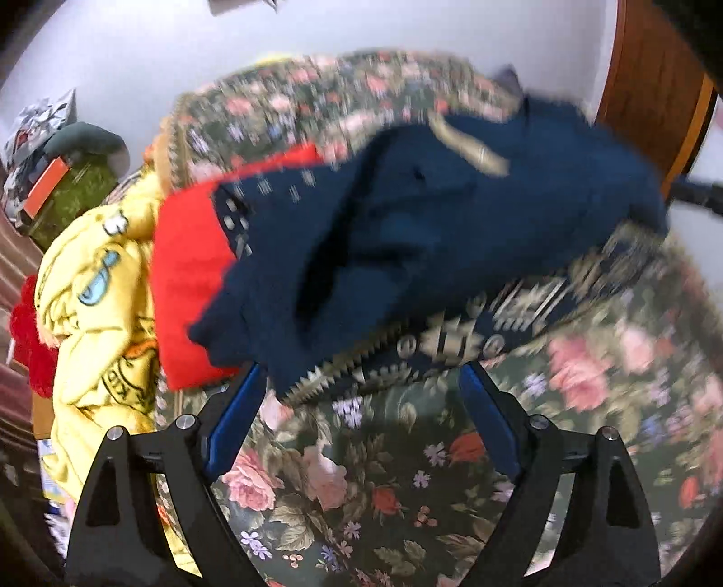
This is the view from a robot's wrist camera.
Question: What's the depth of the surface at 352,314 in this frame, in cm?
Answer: 14.1cm

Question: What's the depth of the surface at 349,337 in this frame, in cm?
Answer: 13.8cm

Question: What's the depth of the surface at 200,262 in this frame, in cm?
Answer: 23.0cm

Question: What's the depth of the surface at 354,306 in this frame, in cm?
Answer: 14.2cm

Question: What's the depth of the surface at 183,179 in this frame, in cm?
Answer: 30.0cm

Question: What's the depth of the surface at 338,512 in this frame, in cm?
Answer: 13.2cm

